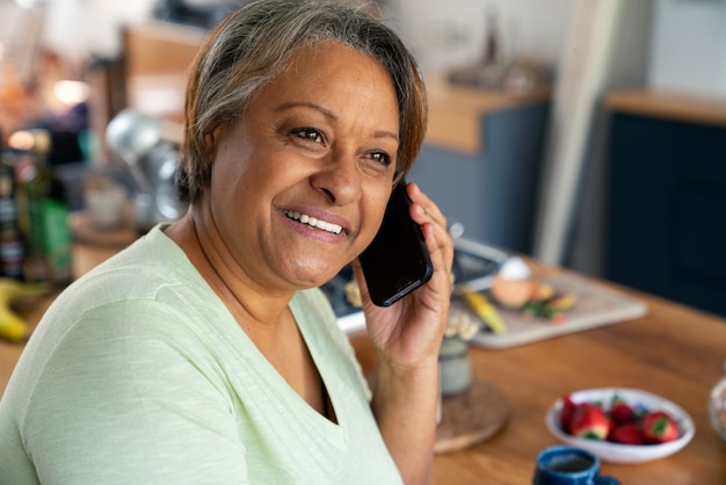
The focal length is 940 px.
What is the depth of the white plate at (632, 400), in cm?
132.6
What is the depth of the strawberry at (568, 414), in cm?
134.1
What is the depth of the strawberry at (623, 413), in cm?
134.2
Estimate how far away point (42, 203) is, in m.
1.954
